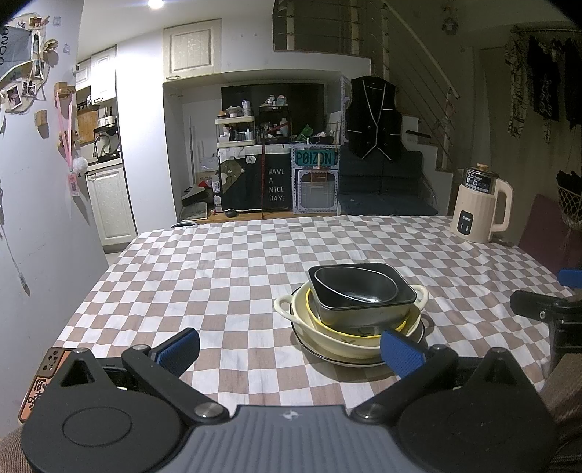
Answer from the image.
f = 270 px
How far into the scene is the spot at 263,260, counting from the camera? Give it in cm. 60.4 cm.
At which pixel can you see a dark square bowl, and how far away, in cm? 388,306, 31.4 cm
Find a yellow bowl. Give the pixel, then the depth in cm. 349,331, 31.8 cm
Where in the image do you see a checkered tablecloth, and how far from the camera (in cm)? 217,270, 57.0 cm
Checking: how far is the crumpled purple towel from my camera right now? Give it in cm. No crumpled purple towel visible.
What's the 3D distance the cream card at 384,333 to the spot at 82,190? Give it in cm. No cream card in this image.
